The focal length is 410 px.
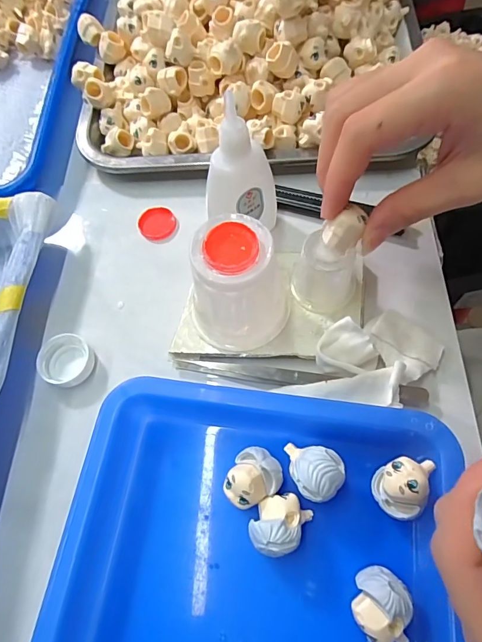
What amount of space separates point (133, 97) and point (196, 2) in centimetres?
8.1

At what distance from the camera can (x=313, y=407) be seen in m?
0.199

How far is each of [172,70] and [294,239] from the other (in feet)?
0.499

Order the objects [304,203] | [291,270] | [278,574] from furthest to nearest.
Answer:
[304,203], [291,270], [278,574]

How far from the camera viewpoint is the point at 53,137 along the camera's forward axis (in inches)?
12.04

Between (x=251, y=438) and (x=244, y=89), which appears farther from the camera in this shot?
(x=244, y=89)

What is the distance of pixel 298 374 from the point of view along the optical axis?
8.69 inches

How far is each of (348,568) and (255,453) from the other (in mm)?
67

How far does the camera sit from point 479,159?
0.570 feet

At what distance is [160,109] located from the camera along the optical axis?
30.0cm

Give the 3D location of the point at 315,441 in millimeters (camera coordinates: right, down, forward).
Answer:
(39, 64, 212)

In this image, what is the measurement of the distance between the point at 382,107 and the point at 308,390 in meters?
0.135

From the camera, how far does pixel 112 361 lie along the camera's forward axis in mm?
244

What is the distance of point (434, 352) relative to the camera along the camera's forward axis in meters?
0.225

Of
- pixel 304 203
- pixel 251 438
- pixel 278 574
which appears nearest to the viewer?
pixel 278 574

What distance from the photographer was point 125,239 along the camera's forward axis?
284 millimetres

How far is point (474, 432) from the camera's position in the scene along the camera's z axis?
8.35 inches

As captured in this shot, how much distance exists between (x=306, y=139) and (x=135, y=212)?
0.426 ft

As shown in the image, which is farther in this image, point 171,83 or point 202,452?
point 171,83

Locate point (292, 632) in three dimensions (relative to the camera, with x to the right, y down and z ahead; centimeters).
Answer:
(2.3, 13.9, 17.9)

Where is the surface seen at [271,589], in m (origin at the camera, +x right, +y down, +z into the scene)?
(0.014, 0.124, 0.186)

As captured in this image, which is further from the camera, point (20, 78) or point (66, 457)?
point (20, 78)

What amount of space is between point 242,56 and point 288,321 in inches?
7.93
